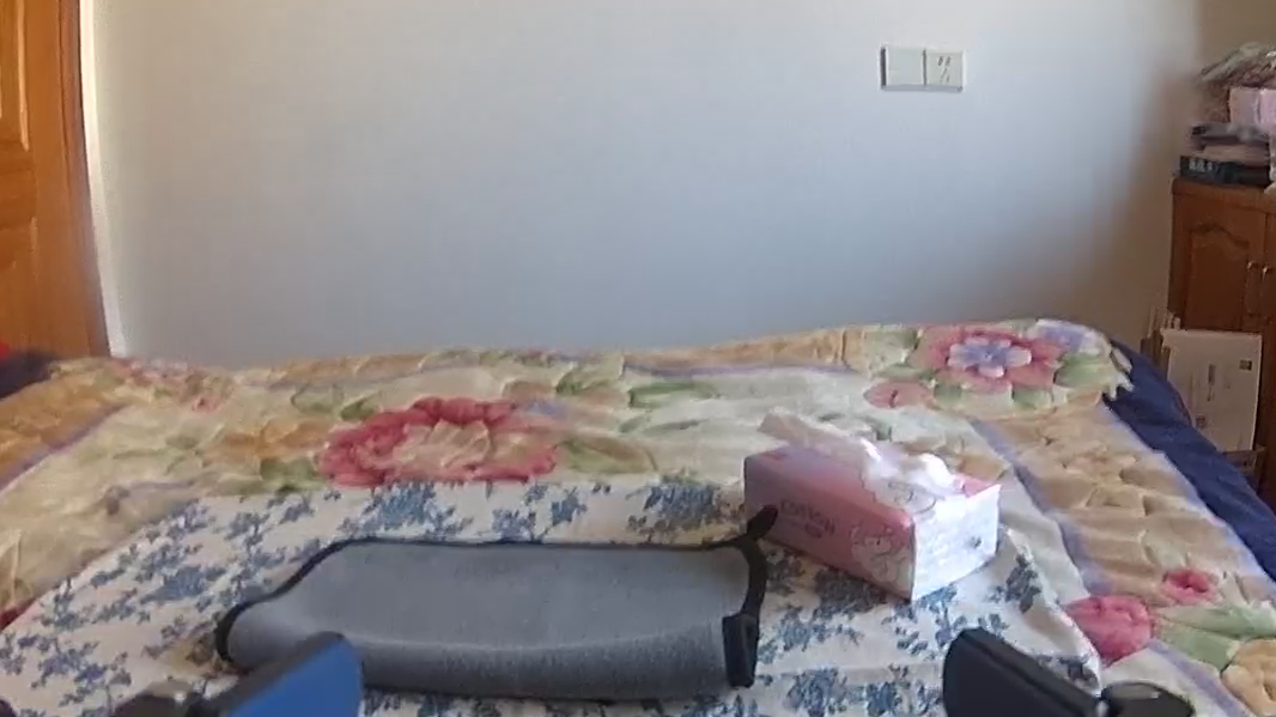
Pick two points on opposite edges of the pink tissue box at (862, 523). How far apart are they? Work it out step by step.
Real size ≈ 17.3 cm
Endpoints: (746, 502), (995, 549)
Size in the image = √((995 - 746)² + (549 - 502)²) = 253 px
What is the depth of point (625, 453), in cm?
85.0
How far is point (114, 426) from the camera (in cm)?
89.7
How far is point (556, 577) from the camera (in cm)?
55.1
